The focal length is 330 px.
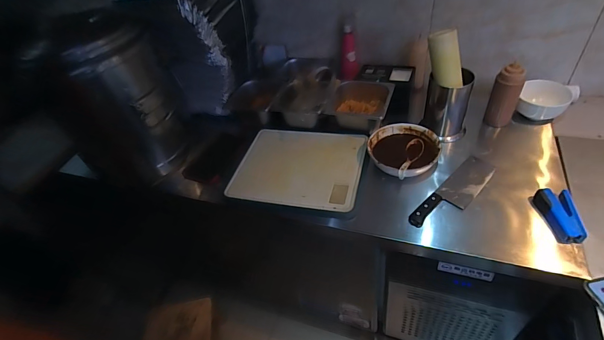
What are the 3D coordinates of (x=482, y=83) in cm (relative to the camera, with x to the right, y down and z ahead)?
(57.8, -27.9, 104.4)

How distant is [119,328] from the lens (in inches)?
60.46

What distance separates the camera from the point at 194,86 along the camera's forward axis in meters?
1.049

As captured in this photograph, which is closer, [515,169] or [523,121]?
[515,169]

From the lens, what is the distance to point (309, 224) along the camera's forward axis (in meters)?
1.473

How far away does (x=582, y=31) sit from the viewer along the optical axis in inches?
34.43

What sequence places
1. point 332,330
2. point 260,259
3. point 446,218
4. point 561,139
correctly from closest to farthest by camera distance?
point 446,218
point 561,139
point 332,330
point 260,259

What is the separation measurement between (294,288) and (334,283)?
0.189 m

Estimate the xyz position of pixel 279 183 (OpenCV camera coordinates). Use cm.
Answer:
(-6.0, 3.7, 87.5)

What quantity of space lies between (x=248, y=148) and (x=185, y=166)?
19.9 centimetres

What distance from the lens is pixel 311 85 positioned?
3.425 ft

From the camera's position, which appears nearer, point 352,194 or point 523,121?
point 352,194

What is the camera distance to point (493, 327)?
86.6cm

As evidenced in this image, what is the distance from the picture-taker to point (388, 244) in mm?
856

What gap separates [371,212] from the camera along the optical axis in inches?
35.18

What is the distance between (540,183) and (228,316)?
1255 millimetres

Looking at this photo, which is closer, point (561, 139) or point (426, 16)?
point (561, 139)

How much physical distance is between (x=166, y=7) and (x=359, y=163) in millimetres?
704

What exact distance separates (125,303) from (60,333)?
0.256 m

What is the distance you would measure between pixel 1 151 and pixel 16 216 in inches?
9.17

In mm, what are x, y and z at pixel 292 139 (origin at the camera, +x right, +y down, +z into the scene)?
(-29, -93, 992)

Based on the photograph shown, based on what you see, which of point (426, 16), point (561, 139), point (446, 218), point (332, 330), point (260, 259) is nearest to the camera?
point (446, 218)

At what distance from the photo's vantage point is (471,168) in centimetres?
82.9
